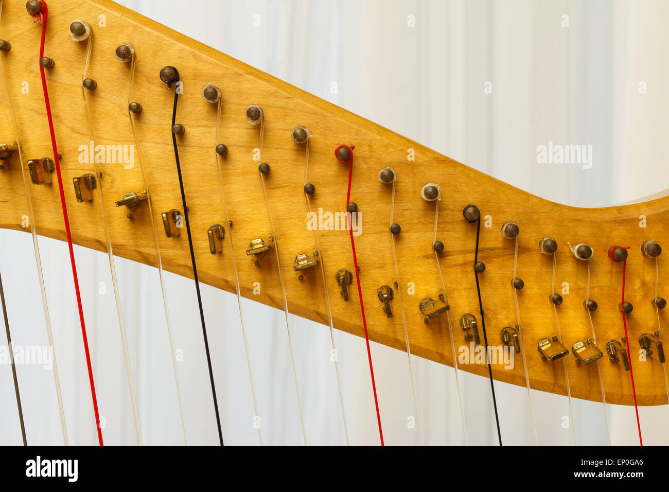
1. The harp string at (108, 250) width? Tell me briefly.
I'd say 0.1 cm.
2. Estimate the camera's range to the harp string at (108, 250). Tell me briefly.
Somewhere near 31.9 cm.
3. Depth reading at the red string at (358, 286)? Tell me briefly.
It's about 31.8 cm away.
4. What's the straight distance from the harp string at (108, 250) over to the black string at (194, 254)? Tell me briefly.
About 3.0 cm apart.
